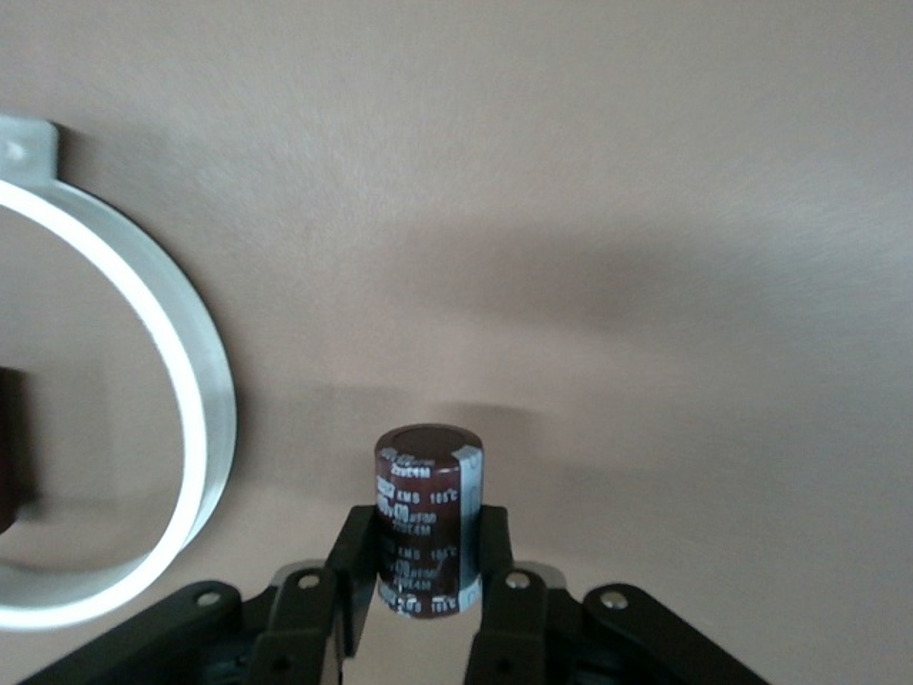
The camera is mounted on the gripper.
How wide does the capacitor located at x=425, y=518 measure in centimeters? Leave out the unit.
2.7
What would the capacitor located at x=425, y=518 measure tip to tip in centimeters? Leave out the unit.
5.3
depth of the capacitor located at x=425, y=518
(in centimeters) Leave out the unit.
14.2
